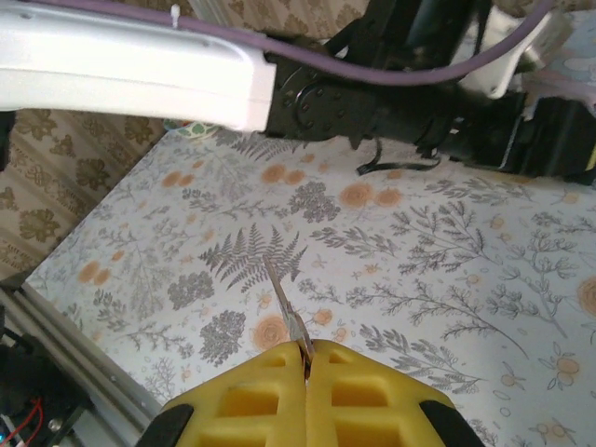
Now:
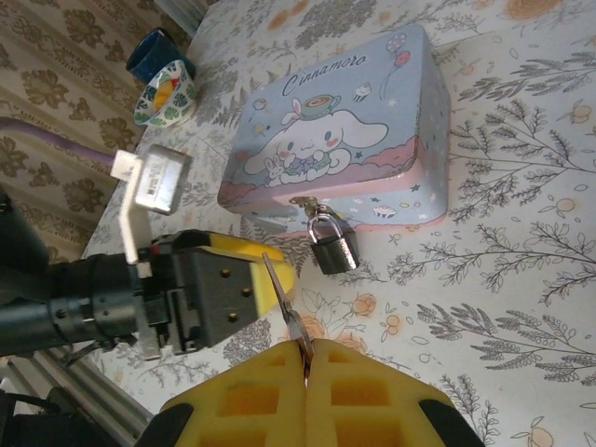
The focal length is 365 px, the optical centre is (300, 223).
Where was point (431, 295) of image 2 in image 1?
[372, 319]
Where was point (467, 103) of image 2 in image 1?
[430, 194]
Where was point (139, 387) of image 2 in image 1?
[115, 347]
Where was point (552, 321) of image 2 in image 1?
[445, 351]
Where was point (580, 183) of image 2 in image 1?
[485, 267]
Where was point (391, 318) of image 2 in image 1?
[340, 330]
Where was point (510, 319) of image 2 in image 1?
[420, 345]
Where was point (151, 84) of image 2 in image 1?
hidden
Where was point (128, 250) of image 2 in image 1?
moved
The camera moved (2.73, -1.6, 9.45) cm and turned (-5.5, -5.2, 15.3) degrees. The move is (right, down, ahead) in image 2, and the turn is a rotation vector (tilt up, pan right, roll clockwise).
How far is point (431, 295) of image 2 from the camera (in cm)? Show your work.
Same point in image 1: (372, 319)
Lens distortion: small
Without the rotation = (372, 319) rotated by (5.5, 5.2, -15.3) degrees = (424, 258)
Disparity in y = 258 - 295 = -37 px
Pixels from centre = 258 - 223 = 35 px
Depth = (focal length * move down - pixels from centre * move ahead) / disparity = (365 * (-1.6) - 35 * 9.45) / (-37) = (-584 - 330.75) / (-37) = -914.75 / (-37) = 24.7 cm
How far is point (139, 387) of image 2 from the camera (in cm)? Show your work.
Same point in image 1: (115, 347)
Lens distortion: small
Without the rotation = (115, 347) rotated by (5.5, 5.2, -15.3) degrees = (191, 343)
Disparity in x = 191 - 139 = 52 px
Pixels from centre = 191 - 300 = -109 px
Depth = (focal length * move right - pixels from centre * move ahead) / disparity = (365 * 2.73 - (-109) * 9.45) / 52 = (996.45 - (-1030.05)) / 52 = 2026.5 / 52 = 39.0 cm
